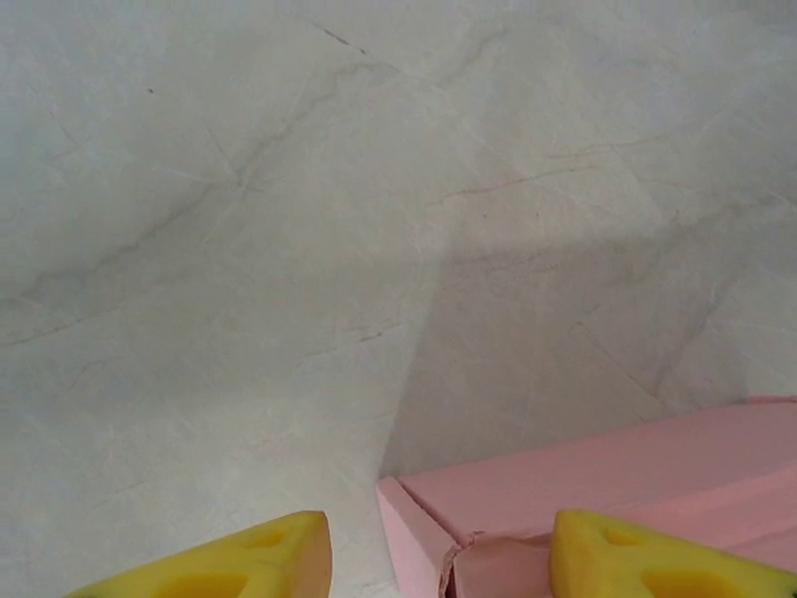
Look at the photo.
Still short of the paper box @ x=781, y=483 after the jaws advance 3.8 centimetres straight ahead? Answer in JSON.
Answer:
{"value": false}
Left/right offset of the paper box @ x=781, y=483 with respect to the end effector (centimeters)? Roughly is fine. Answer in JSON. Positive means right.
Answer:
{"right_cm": 7}
